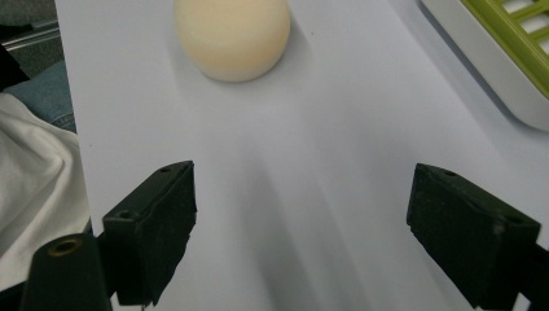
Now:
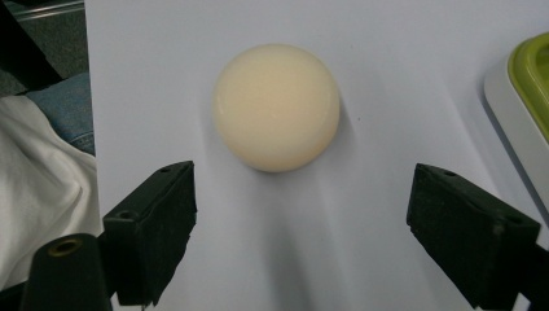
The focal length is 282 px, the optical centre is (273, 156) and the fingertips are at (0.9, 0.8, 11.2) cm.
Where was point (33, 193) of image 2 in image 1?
[14, 163]
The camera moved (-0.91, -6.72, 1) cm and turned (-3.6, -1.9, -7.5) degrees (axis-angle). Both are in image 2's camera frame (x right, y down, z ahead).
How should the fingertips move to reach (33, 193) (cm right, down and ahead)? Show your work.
In image 1: (14, 163)
Lens distortion: small
With the camera's turn undone = (14, 163) rotated by (3.6, 1.9, 7.5) degrees = (32, 113)
Disparity in y = 113 - 193 = -80 px
Pixels from centre = 113 - 156 = -43 px
Depth = (focal length × move down - pixels from centre × move ahead) / disparity = (282 × (-6.72) - (-43) × 1) / (-80) = (-1895.04 - (-43)) / (-80) = -1852.04 / (-80) = 23.2 cm
Right of the camera ≈ -20.0 cm
Down from the camera ≈ 3.1 cm
From the fingertips = (right, down, depth) - fingertips = (-20.0, 3.1, 23.2) - (0.9, 0.8, 11.2) = (-20.9, 2.3, 12.0) cm
Between the fingers? no
